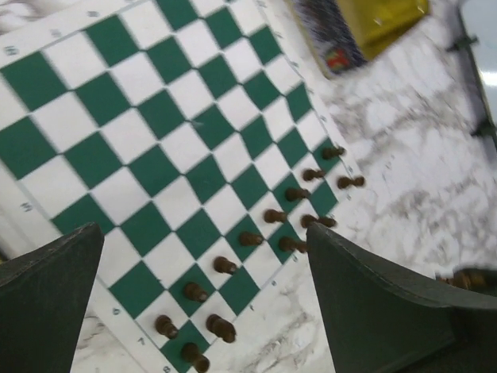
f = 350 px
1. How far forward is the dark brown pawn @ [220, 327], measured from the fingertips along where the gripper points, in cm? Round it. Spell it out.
two centimetres
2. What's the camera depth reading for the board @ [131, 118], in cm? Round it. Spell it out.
thirty centimetres
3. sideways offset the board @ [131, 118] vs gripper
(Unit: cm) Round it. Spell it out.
left by seven centimetres
